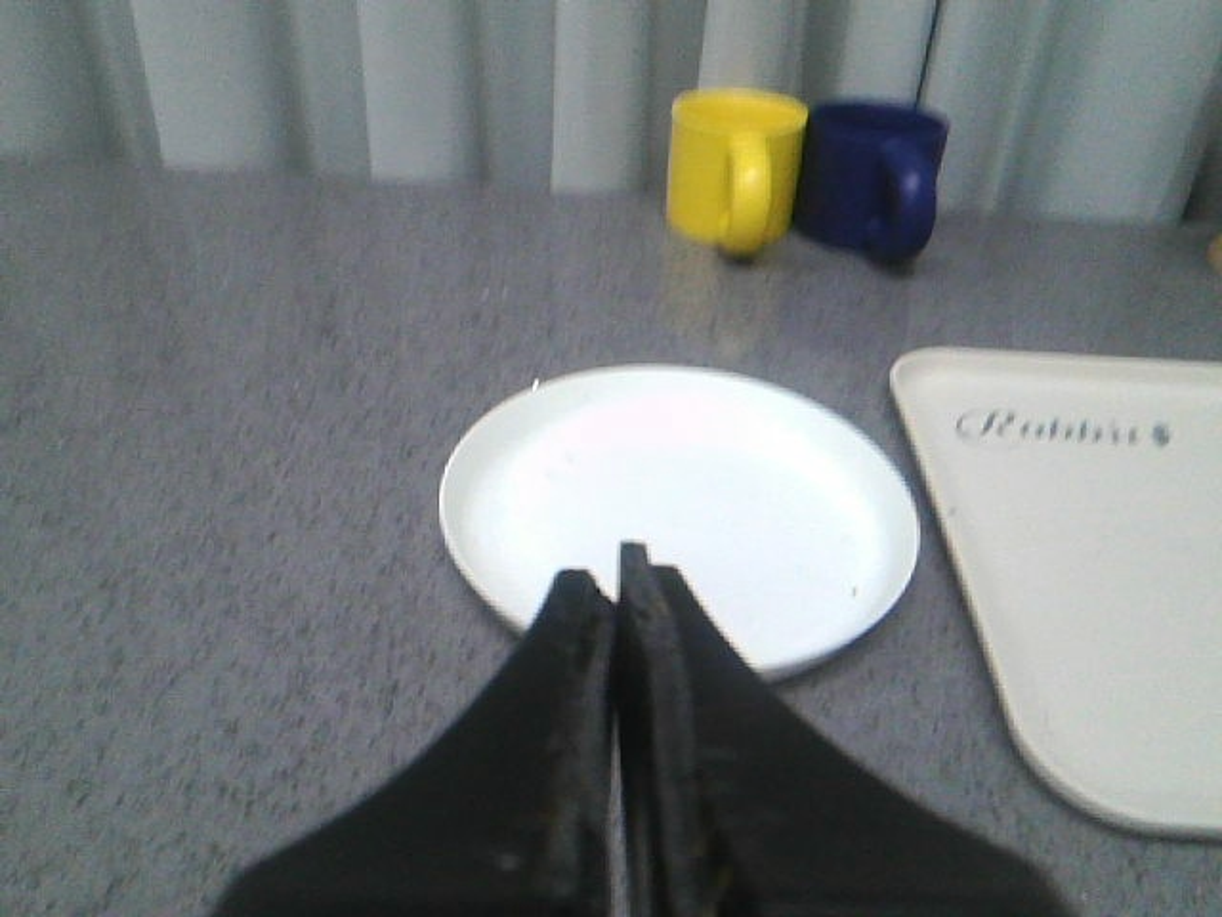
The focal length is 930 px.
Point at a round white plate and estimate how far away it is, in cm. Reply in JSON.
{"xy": [749, 488], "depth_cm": 40.5}
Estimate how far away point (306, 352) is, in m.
0.493
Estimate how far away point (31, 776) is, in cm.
28.4
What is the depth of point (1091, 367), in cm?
48.1
